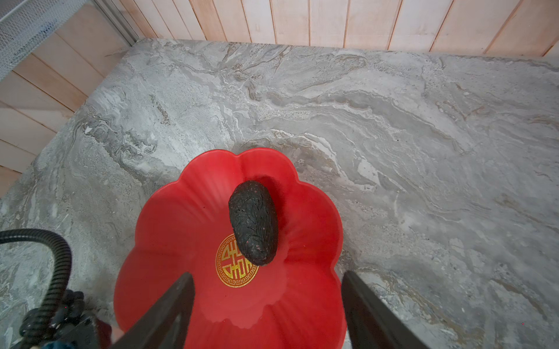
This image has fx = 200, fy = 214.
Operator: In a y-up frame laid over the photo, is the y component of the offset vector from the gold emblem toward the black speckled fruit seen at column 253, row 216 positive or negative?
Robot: Positive
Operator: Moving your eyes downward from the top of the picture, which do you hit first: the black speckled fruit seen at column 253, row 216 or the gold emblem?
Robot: The black speckled fruit
